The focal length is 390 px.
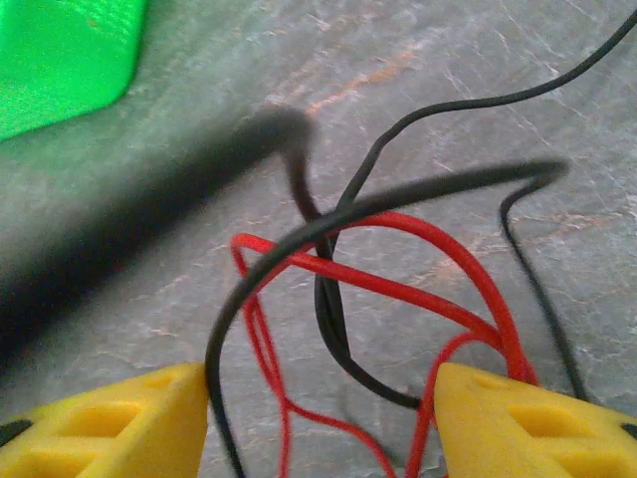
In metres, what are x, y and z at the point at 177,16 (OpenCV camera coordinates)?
(-0.111, -0.168, 0.295)

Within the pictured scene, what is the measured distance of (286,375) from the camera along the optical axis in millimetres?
185

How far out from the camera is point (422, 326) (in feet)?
0.51

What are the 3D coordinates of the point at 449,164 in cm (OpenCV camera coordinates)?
(5.3, -3.0, 16.4)

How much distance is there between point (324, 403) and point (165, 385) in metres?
0.11

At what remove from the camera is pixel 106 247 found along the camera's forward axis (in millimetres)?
285

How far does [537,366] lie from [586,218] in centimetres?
5.4

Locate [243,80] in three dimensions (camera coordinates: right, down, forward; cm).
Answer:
(-4.9, -9.7, 24.2)

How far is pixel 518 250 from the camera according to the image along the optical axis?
14.4 cm

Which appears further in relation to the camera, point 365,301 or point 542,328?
point 365,301

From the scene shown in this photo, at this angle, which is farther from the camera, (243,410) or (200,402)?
(243,410)

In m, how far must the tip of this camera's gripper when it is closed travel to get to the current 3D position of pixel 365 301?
0.08

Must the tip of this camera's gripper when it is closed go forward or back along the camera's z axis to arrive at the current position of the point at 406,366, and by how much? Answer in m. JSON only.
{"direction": "forward", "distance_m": 0.064}

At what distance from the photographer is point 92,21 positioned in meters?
0.27

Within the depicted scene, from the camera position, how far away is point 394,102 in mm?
183

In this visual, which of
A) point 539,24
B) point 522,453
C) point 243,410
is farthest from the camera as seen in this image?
point 243,410

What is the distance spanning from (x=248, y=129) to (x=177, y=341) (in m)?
0.13

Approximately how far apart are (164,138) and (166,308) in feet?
0.39

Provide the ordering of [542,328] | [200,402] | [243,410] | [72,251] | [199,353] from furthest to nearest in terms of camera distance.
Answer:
[72,251] → [199,353] → [243,410] → [542,328] → [200,402]

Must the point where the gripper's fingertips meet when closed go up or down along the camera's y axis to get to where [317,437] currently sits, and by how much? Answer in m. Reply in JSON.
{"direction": "down", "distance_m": 0.054}

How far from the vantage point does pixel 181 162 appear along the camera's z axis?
25.8 centimetres

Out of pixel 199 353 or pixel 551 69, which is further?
pixel 199 353

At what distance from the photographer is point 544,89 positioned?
0.491 ft

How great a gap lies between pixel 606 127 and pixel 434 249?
0.242ft

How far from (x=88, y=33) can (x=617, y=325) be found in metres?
0.34

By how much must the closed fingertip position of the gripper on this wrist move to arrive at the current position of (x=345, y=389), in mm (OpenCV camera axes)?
(10, 32, 75)

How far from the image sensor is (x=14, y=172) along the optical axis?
400mm
